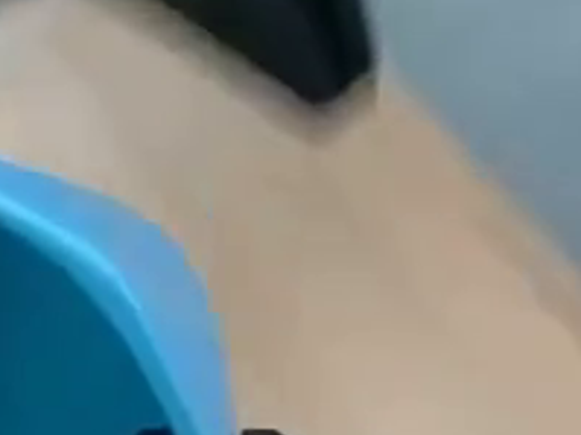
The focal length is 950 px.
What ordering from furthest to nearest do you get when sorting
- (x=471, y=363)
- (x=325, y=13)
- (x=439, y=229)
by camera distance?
(x=439, y=229)
(x=471, y=363)
(x=325, y=13)

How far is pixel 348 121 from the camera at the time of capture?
29.6 centimetres

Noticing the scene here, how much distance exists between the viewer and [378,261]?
0.269 metres

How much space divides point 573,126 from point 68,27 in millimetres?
1243

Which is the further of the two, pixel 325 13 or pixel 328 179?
pixel 328 179

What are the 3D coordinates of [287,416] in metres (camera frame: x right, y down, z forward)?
(-0.001, 0.051, 0.245)

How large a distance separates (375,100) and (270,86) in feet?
0.353

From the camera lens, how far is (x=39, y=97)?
309mm

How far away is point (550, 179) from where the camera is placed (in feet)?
4.670

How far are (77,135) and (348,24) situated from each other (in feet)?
0.428

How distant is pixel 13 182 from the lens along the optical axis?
95 mm

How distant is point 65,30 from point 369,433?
174mm

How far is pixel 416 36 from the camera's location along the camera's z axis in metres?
1.586

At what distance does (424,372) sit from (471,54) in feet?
4.469

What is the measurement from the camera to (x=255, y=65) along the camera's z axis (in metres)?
0.193

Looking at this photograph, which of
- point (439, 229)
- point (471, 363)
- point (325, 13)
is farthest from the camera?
point (439, 229)

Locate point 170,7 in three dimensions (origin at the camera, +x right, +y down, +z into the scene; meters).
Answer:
(-0.024, -0.041, 0.193)

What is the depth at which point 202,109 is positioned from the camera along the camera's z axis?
0.301 metres

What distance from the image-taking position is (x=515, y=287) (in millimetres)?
263

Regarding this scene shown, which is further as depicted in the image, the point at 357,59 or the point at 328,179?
the point at 328,179

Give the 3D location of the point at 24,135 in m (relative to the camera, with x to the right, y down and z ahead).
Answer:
(-0.085, -0.027, 0.300)

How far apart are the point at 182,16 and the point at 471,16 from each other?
1.470 meters

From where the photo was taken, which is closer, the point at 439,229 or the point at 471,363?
the point at 471,363
